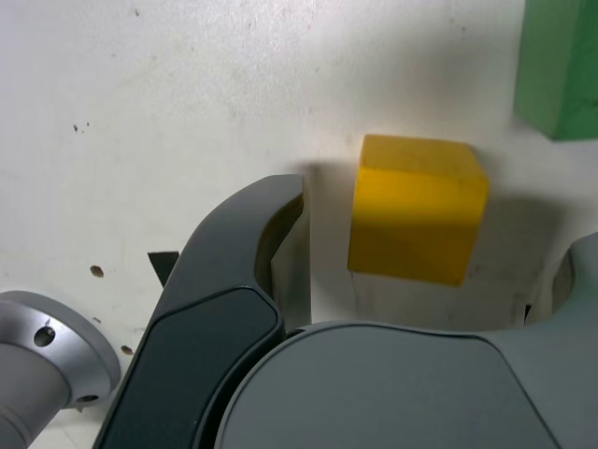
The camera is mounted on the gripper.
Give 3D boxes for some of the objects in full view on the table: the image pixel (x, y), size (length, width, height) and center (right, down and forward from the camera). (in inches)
- yellow block: [419, 204], [1.5, 1.5, 1.7], [1.6, -0.4, 5.4] in

